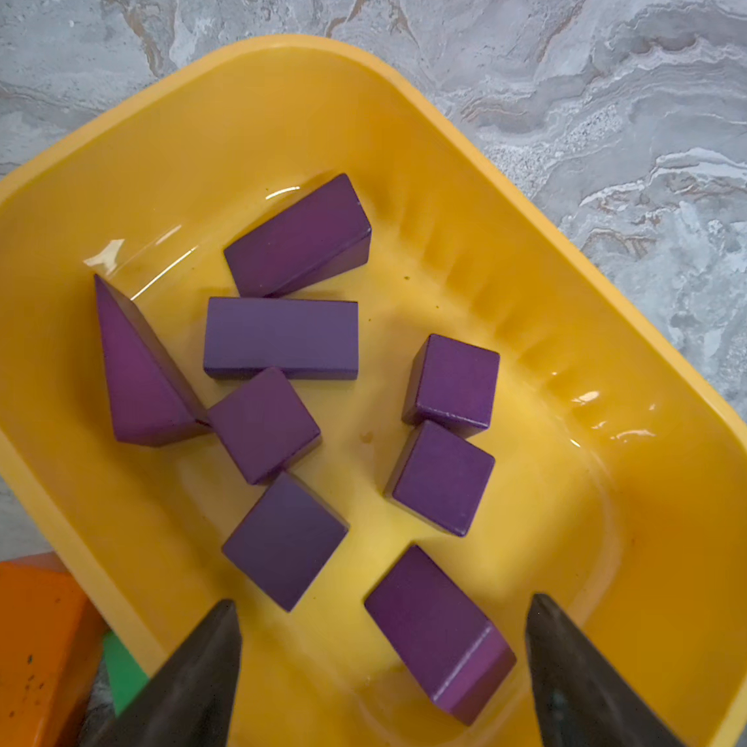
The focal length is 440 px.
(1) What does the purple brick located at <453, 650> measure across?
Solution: The breadth of the purple brick located at <453, 650> is about 2.9 centimeters.
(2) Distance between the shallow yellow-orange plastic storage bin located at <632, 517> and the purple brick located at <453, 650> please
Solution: A string stretched from the shallow yellow-orange plastic storage bin located at <632, 517> to the purple brick located at <453, 650> would measure 9.2 centimeters.
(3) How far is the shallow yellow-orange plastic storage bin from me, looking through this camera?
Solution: In camera coordinates, the shallow yellow-orange plastic storage bin has a depth of 18.1 centimeters.
